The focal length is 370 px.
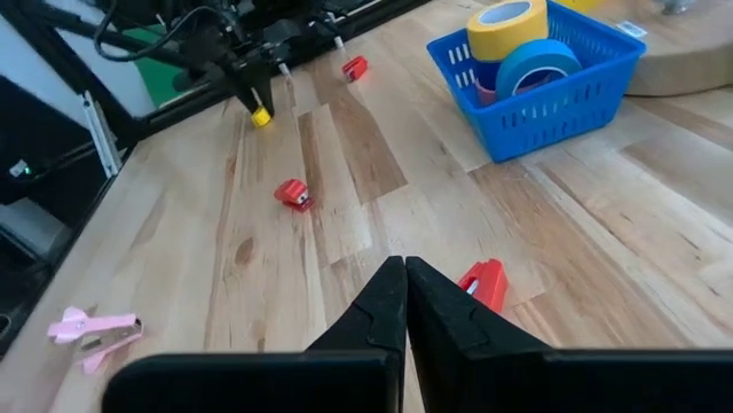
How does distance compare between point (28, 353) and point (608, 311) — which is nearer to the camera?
point (608, 311)

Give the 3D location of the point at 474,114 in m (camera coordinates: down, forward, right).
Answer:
(-0.062, 0.245, 0.068)

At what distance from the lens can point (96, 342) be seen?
294mm

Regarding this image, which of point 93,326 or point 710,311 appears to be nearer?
point 710,311

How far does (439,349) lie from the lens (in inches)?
2.72

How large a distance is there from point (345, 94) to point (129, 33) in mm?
403

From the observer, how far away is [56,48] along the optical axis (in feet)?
1.862

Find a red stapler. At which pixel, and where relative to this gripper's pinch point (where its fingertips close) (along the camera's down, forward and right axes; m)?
(485, 285), offset (0.023, 0.089, 0.050)

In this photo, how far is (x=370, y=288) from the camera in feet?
0.268

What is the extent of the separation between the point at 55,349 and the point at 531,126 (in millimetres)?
436

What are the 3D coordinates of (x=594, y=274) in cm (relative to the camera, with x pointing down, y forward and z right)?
(3.6, 19.6, 11.9)

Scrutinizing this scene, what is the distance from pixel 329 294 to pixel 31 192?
0.829 m

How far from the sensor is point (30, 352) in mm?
333

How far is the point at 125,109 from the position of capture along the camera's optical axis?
25.93 inches

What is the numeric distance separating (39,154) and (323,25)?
64.4 cm

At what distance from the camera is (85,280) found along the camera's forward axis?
15.38 inches

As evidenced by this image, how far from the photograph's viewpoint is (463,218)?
258 mm
